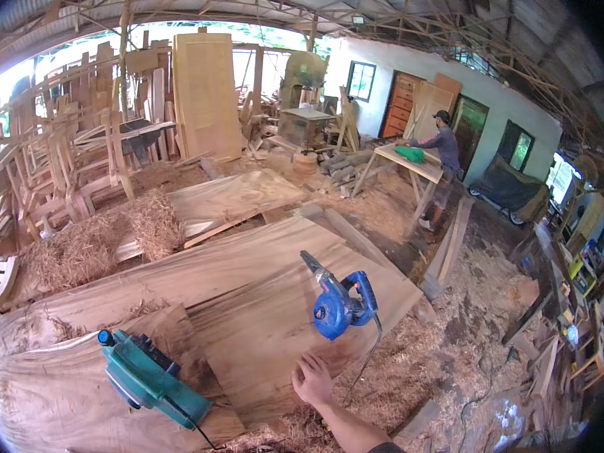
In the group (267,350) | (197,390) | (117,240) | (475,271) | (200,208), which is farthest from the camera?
(475,271)

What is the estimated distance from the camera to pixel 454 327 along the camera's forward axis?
68.53 inches

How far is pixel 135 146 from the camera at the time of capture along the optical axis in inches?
102.20

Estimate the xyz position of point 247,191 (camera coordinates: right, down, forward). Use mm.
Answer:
(-314, -202, 1302)

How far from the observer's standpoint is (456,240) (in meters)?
2.521

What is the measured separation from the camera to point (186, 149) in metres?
3.020

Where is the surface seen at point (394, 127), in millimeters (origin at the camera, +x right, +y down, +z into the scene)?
(2651, -2792, 5810)

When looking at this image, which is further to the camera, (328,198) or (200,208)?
(328,198)

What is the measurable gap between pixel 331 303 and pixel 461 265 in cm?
269.4

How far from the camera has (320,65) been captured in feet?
8.844

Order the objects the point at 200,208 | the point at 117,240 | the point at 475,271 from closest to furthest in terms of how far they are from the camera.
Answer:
the point at 117,240 → the point at 200,208 → the point at 475,271

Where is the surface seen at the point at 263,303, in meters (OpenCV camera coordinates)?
(-0.126, 0.257, 0.737)

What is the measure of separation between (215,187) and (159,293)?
29.41 inches

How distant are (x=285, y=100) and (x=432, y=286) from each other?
326.5 centimetres

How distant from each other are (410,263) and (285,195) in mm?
1940

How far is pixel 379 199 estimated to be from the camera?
315.4 cm

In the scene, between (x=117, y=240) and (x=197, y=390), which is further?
(x=117, y=240)

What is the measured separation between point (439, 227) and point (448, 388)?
92.95 inches

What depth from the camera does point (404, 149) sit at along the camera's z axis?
8.399 ft

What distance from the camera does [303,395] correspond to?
48.4 centimetres

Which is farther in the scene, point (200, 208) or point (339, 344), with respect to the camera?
point (200, 208)

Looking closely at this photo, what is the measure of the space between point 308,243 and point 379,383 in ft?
3.943

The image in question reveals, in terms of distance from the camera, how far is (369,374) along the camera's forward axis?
1359 mm
